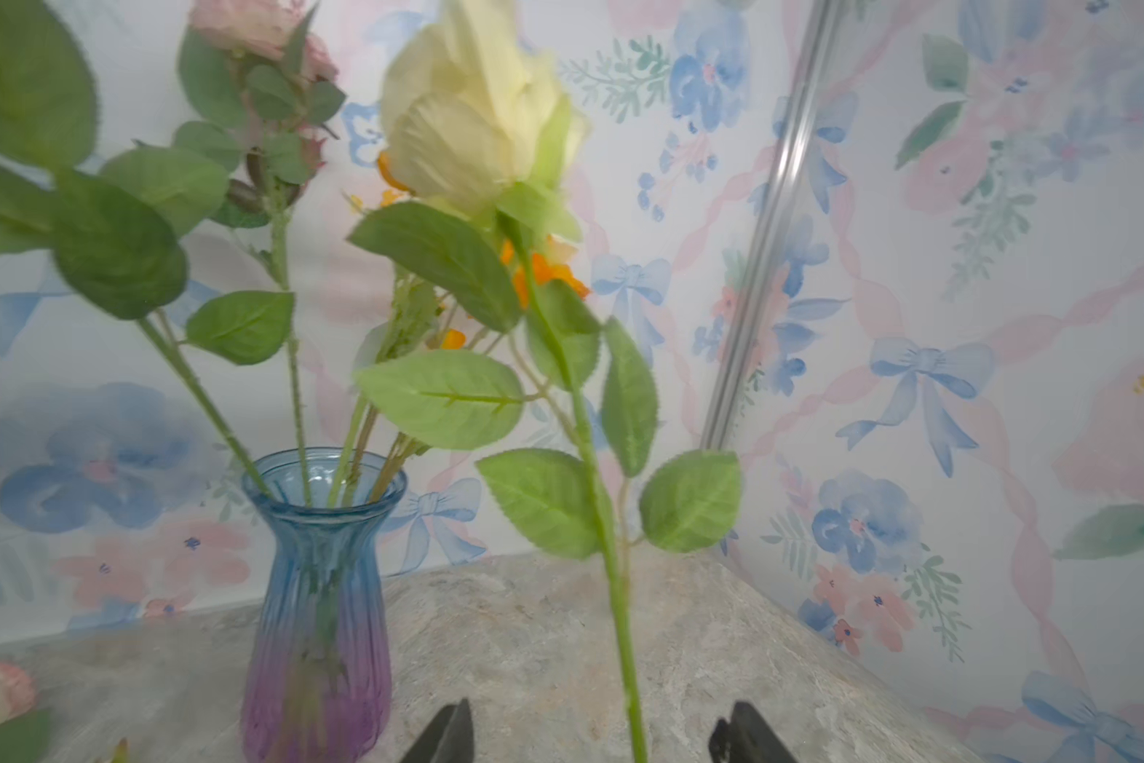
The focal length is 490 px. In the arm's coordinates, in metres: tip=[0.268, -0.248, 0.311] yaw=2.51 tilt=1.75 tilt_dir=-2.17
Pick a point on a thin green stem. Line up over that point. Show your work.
Thin green stem: pixel (164, 347)
Spot straight below the gripper: below the picture
Offset right in the picture ~ -0.203 m
Offset up in the picture ~ 0.156 m
Picture right, in the arm's axes = (cos(yaw), sin(yaw)) = (cos(2.51), sin(2.51)) = (-0.807, 0.590)
Picture up, in the arm's axes = (-sin(yaw), cos(yaw)) = (-0.590, -0.807)
Move = offset right * picture right + offset up * picture up = -0.203 * (-0.807, 0.590) + 0.156 * (-0.590, -0.807) = (0.072, -0.246) m
New position = tip + move = (0.268, -0.248) + (0.072, -0.246) = (0.340, -0.494) m
Distance to move = sqrt(0.072**2 + (-0.246)**2) = 0.256 m
Lined up before the move (within 0.02 m)? 0.256 >= 0.02, so no
